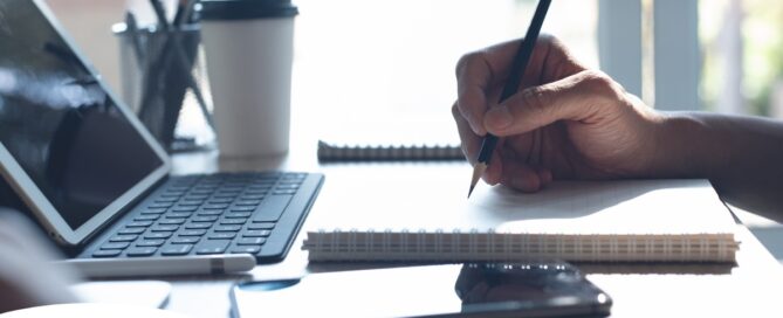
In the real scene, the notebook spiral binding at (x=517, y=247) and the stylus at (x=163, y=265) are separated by 17.4 centimeters, point to point.
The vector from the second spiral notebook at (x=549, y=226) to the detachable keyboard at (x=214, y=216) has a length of 20.2 centimeters.
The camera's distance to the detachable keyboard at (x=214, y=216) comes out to 91.2 centimeters.
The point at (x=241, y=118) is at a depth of 115.2 centimeters.
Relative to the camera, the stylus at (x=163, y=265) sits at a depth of 81.0 centimeters.
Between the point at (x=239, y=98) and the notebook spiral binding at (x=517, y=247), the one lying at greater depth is the point at (x=239, y=98).
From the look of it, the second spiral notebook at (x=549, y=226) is 81.2 centimeters from the camera.
